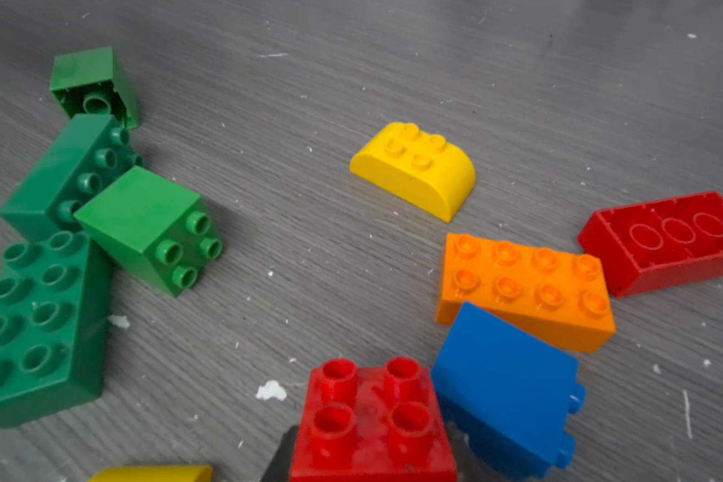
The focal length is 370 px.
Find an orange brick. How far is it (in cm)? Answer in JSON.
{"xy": [543, 288], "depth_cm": 13.6}
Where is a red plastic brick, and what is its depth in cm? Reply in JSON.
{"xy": [670, 242], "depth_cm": 15.3}
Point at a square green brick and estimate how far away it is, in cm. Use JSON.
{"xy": [145, 219], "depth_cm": 14.1}
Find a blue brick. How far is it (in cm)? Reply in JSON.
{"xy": [510, 390], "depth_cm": 10.1}
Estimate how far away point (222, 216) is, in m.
0.18
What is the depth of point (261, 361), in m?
0.14
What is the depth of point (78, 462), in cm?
12.0
